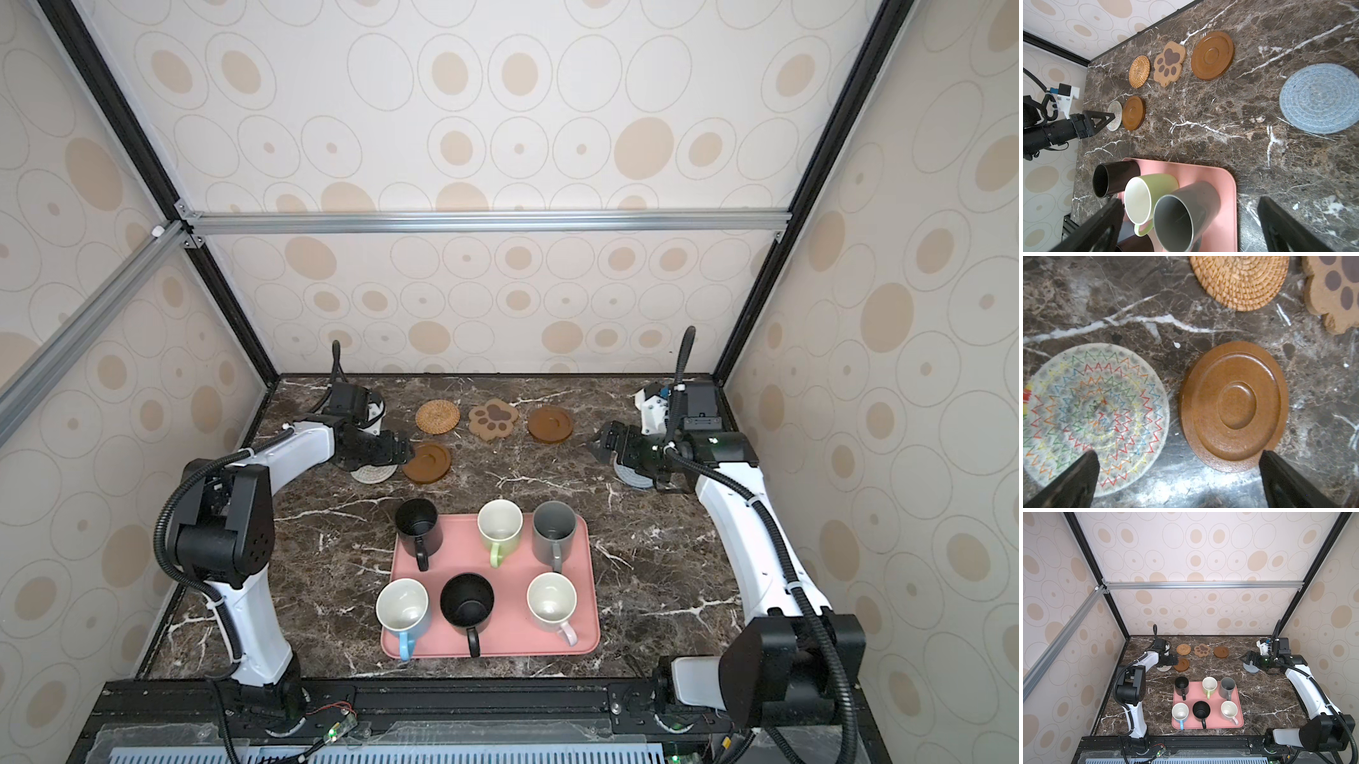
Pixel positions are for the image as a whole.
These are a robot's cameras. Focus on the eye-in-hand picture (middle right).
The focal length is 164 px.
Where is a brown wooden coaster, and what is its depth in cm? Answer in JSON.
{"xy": [1234, 406], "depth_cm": 15.0}
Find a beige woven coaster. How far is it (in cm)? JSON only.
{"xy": [1239, 268], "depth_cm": 15.1}
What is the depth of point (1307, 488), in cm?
6.6
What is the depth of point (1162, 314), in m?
0.139
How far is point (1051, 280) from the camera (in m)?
0.119
